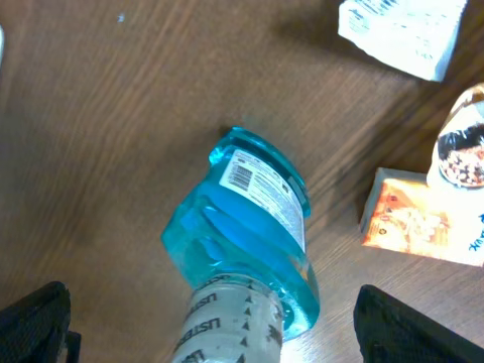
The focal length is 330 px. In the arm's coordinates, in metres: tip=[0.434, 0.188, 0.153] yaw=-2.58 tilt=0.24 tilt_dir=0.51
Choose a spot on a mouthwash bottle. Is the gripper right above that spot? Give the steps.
Mouthwash bottle: pixel (232, 235)
Where the gripper would land: (225, 255)
Error right in the image ≈ 0.001 m
Error up in the image ≈ 0.002 m
Image right, in the arm's axes = (cos(yaw), sin(yaw)) = (cos(-2.58), sin(-2.58)) = (-0.846, -0.533)
Image up, in the arm's axes = (-sin(yaw), cos(yaw)) = (0.533, -0.846)
Move = error right × image right + error up × image up = 0.001 × (-0.846, -0.533) + 0.002 × (0.533, -0.846) = (0.000, -0.002) m
Goal = tip + move = (0.434, 0.188) + (0.000, -0.002) = (0.434, 0.186) m
Distance to move = √(0.000² + (-0.002)²) = 0.002 m
Lined up (within 0.02 m)? 0.002 < 0.02, so yes
